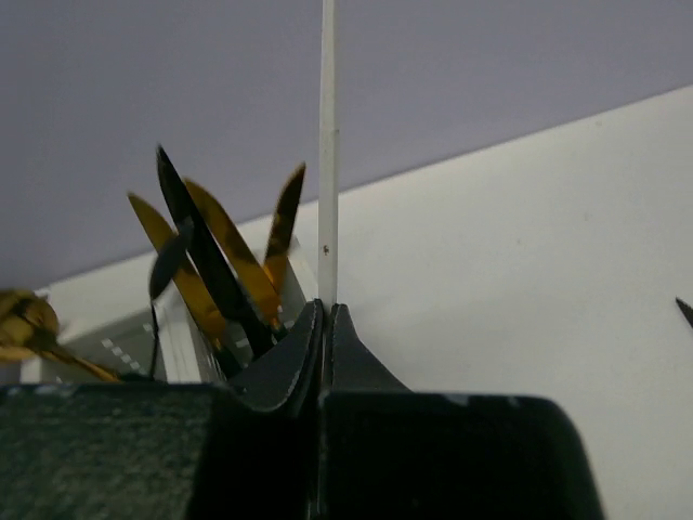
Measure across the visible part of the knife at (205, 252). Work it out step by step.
Real span: about 1.7 cm
Opposite edges: (192, 261), (217, 246)
Span in pixels = sqrt((217 - 192)^2 + (261 - 246)^2) = 29 px
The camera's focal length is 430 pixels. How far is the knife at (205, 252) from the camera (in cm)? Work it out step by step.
Distance from the camera = focal length * real span / span in pixels = 430 * 1.7 / 29 = 25.2 cm
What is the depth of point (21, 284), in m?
0.46
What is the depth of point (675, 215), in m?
0.44
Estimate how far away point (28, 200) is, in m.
0.39
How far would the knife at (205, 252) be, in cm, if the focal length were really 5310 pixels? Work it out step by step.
Distance from the camera = focal length * real span / span in pixels = 5310 * 1.7 / 29 = 311.3 cm
